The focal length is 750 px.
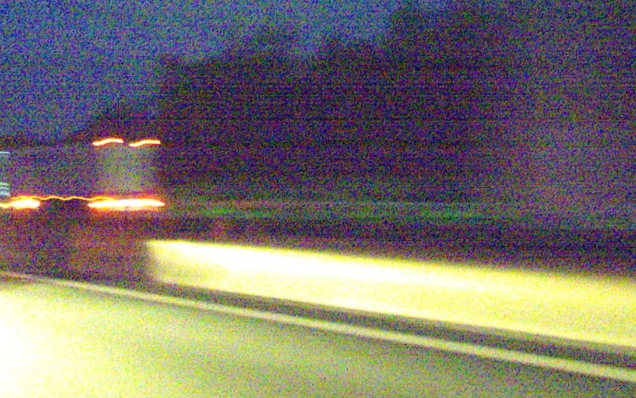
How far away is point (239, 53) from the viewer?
56.5 metres

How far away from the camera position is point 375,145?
40.9 metres

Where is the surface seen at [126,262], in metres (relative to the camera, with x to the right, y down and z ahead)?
(-3.37, 1.10, 13.72)

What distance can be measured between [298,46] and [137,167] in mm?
16556

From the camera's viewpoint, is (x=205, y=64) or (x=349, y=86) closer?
(x=349, y=86)

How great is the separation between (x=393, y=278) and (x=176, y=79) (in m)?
51.0

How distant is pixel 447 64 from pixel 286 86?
15.3 m

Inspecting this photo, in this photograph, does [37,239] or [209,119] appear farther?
[209,119]

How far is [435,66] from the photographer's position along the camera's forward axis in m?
36.7

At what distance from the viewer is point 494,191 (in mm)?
34527

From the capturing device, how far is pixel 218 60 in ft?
173

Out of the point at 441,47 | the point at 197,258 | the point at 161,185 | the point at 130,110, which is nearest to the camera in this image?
the point at 197,258

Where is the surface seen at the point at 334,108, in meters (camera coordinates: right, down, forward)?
(1.04, -5.47, 46.28)

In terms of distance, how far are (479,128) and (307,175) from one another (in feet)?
44.7

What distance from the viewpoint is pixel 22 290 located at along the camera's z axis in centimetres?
1207

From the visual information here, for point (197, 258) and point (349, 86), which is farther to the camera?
point (349, 86)

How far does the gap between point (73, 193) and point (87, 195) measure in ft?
5.21

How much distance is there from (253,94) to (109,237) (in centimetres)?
3665

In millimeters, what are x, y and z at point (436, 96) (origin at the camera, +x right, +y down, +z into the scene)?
(6037, -5085, 37374)

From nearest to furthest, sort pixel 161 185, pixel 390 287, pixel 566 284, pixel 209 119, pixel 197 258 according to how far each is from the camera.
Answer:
pixel 566 284 < pixel 390 287 < pixel 197 258 < pixel 161 185 < pixel 209 119

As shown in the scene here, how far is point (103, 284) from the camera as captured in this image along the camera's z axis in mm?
12255

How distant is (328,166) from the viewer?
45.8 meters

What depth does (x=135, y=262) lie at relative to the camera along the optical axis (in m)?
13.5
